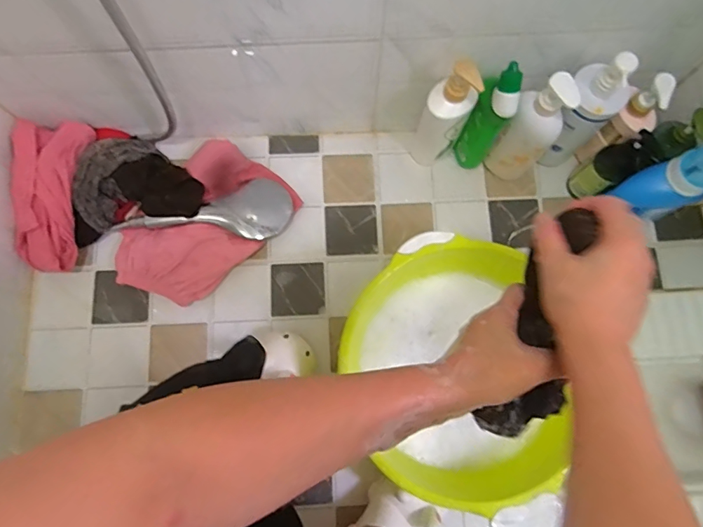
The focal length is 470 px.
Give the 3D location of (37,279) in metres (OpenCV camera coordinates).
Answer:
(-0.540, 0.027, 0.803)

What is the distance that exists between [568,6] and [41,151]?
818 mm

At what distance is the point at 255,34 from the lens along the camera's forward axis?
625 mm

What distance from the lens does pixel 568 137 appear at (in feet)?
2.53

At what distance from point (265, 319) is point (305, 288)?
0.09 metres

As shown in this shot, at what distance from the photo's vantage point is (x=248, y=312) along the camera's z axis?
2.645ft

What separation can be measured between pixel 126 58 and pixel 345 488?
72.5cm

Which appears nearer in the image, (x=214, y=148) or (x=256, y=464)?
(x=256, y=464)

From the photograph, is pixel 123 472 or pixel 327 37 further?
pixel 327 37

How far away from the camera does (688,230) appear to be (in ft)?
2.87

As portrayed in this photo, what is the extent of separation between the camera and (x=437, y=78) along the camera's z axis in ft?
2.38

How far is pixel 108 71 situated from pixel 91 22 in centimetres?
11.4

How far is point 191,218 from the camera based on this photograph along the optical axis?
2.650 feet

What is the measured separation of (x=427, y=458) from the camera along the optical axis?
72.1 cm

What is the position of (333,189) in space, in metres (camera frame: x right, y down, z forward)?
(-0.033, -0.136, 0.858)

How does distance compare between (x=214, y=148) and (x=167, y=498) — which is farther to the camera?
(x=214, y=148)

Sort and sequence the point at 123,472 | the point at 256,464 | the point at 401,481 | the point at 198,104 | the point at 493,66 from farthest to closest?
the point at 198,104 → the point at 493,66 → the point at 401,481 → the point at 256,464 → the point at 123,472

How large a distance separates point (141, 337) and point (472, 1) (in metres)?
0.72

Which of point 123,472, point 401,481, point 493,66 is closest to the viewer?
point 123,472

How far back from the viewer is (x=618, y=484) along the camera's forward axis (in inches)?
9.94

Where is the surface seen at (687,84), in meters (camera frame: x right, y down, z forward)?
(0.556, -0.296, 0.772)

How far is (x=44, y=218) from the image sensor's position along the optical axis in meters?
0.75

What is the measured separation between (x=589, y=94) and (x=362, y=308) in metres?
0.46
